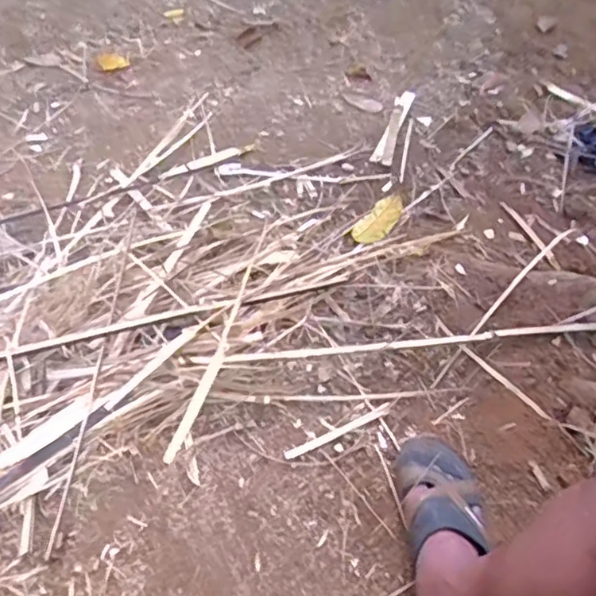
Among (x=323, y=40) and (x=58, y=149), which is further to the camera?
(x=323, y=40)

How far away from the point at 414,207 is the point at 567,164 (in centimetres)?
42.8

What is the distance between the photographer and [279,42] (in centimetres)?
153.6

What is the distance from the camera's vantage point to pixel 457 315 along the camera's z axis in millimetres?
1077

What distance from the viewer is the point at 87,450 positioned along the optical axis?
82.6 centimetres

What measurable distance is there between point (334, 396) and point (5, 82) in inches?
40.73

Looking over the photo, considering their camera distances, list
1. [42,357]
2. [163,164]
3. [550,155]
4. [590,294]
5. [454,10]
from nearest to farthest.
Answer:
[42,357] < [590,294] < [163,164] < [550,155] < [454,10]

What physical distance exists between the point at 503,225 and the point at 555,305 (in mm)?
263

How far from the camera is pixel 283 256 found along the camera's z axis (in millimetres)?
1094

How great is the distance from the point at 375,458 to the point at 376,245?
43.2 cm

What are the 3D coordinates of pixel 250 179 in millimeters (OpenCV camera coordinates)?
(-95, -239, 1242)

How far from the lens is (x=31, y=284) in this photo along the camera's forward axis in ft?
2.891

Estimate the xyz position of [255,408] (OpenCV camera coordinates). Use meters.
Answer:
(-0.063, 0.164, 0.920)

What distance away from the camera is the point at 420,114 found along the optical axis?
4.754ft

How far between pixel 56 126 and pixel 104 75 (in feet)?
0.650

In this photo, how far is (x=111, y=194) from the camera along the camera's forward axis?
3.752ft

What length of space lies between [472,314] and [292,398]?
36.1 centimetres

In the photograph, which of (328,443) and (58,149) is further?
(58,149)

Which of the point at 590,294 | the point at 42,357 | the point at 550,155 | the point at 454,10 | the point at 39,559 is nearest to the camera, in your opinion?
the point at 39,559

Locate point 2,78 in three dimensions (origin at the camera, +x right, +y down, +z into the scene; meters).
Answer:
(-0.658, -0.490, 1.376)

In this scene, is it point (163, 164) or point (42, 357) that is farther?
point (163, 164)

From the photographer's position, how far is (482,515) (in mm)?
803

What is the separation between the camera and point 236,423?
0.904 m
